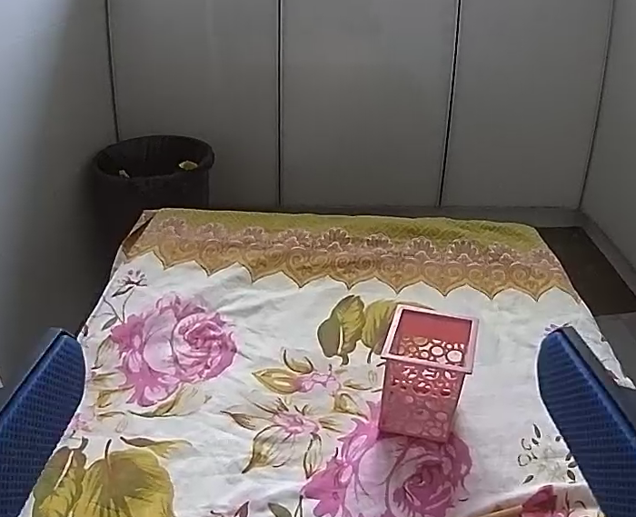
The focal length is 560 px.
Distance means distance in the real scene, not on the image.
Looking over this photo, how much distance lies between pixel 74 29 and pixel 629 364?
1323 millimetres

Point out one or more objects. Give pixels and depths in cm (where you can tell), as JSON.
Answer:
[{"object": "pink perforated square holder", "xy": [422, 372], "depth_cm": 46.9}, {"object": "floral cloth", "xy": [170, 340], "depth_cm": 61.7}, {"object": "black wastebasket", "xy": [154, 176]}]

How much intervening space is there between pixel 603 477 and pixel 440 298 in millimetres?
626

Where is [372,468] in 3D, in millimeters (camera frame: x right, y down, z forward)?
(49, 192, 485)

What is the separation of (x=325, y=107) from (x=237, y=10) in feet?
0.999

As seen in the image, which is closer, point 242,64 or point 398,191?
point 242,64

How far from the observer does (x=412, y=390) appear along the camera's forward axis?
483 millimetres

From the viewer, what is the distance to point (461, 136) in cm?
131.7

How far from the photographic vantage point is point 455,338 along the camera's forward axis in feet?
1.673

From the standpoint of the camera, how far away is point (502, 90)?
1.253 metres

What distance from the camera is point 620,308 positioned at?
46.63 inches

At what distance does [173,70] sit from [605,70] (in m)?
1.064

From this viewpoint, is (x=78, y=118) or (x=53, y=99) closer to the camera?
(x=53, y=99)

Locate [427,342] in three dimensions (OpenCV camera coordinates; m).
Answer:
(0.102, 0.080, 0.517)

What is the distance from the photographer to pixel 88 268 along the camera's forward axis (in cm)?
112.6

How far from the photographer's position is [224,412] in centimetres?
53.6

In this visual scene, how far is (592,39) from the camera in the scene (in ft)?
3.866

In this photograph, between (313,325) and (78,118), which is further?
(78,118)
